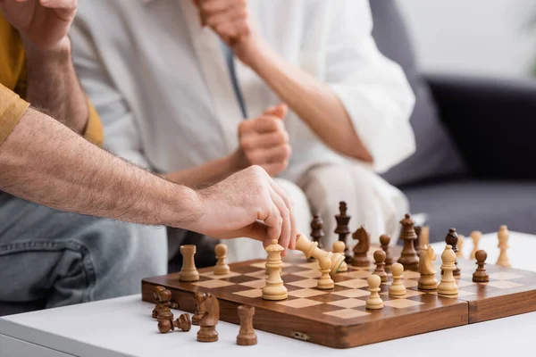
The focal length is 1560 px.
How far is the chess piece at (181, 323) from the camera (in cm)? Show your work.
Endpoints: (185, 313), (185, 331)
True size: about 2.1 cm
Apparent size = 331 - 313 = 18 px
Distance from the camera = focal length * true size / apparent size = 1560 * 2.1 / 18 = 182.0 cm
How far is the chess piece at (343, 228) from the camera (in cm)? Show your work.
Endpoints: (344, 201), (345, 261)
True size: about 8.3 cm
Apparent size = sqrt((345 - 344)^2 + (261 - 201)^2) = 60 px
Distance from the camera = focal length * true size / apparent size = 1560 * 8.3 / 60 = 215.8 cm
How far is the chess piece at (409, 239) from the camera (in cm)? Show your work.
Endpoints: (409, 214), (405, 270)
True size: about 7.3 cm
Apparent size = sqrt((409 - 405)^2 + (270 - 214)^2) = 56 px
Distance from the camera = focal length * true size / apparent size = 1560 * 7.3 / 56 = 203.4 cm
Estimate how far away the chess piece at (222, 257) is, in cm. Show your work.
Endpoints: (221, 243), (221, 275)
True size: about 4.1 cm
Apparent size = 275 - 243 = 32 px
Distance from the camera = focal length * true size / apparent size = 1560 * 4.1 / 32 = 199.9 cm
